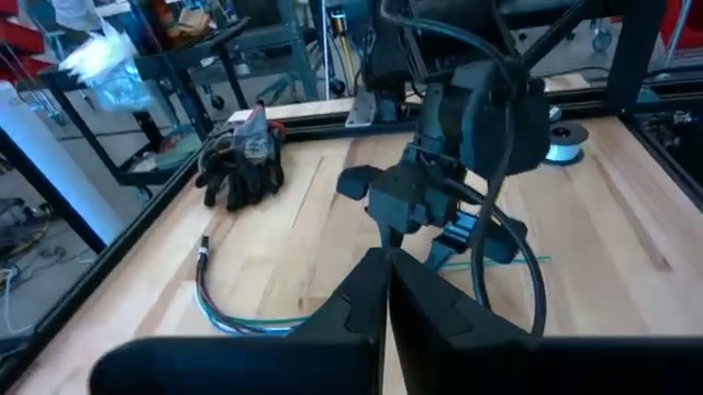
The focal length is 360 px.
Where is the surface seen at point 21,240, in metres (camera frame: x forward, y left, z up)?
(2.215, 2.098, -0.252)

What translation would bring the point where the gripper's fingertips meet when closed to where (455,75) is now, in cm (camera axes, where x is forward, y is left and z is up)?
(17.1, -7.0, 11.9)

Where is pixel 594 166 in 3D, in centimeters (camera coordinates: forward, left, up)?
(50.0, -34.1, 4.9)

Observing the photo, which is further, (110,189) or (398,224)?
(110,189)

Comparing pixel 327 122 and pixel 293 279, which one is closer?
pixel 293 279

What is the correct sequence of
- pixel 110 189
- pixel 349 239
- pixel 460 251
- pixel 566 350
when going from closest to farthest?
pixel 566 350 < pixel 460 251 < pixel 349 239 < pixel 110 189

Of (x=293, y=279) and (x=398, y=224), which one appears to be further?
(x=293, y=279)

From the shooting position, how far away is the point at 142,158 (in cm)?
228.3

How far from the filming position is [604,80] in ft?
2.17

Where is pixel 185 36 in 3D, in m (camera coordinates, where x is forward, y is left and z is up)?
(1.647, 0.793, 0.768)

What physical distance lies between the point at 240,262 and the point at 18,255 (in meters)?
2.47

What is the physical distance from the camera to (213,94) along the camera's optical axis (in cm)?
311.5

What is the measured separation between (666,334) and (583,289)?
0.07 meters

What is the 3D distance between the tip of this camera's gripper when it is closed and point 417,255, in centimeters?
33.3

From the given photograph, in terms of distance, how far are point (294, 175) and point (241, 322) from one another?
11.42 inches

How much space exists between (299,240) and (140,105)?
1.69m

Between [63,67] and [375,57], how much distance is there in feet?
6.40

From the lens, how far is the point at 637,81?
21.22 inches

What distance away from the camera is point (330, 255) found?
45.9cm

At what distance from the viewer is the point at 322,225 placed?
19.93 inches

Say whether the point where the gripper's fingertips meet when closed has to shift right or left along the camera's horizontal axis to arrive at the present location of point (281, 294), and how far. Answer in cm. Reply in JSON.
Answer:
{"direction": "left", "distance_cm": 9.7}

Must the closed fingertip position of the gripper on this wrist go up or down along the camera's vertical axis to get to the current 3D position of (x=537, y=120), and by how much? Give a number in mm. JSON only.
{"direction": "up", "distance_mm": 76}

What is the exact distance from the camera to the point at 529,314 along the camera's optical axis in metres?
0.35

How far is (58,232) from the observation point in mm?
2228

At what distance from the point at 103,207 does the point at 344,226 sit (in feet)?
5.41

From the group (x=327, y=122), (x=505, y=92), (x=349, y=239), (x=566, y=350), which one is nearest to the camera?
(x=566, y=350)

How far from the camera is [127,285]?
48.0 centimetres
